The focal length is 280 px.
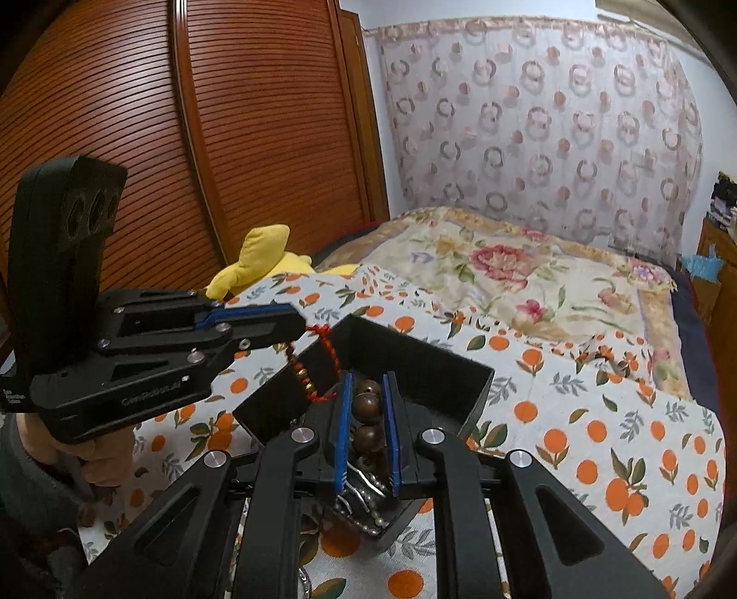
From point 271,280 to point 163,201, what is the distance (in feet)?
1.754

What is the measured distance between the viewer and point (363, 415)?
0.113 metres

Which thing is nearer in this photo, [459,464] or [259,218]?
[459,464]

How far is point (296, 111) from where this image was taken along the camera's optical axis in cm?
82.9

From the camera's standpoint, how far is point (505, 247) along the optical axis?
102.3 cm

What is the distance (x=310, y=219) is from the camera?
3.424 feet

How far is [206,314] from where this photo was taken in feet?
0.459

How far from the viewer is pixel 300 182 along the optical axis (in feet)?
3.130

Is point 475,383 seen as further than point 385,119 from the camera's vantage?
No

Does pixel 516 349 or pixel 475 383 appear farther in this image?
pixel 516 349

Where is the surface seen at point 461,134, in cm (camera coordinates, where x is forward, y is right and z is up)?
(159.6, 65.1, 121.0)

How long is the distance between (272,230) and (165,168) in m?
0.436

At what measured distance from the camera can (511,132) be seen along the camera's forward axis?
1381mm

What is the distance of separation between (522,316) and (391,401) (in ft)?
2.324

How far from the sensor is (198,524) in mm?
42

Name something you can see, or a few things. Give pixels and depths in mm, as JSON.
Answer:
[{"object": "black box", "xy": [442, 368], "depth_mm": 194}]

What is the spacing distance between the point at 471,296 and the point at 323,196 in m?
0.690

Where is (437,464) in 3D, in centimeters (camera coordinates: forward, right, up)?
(7.0, 2.0, -4.3)
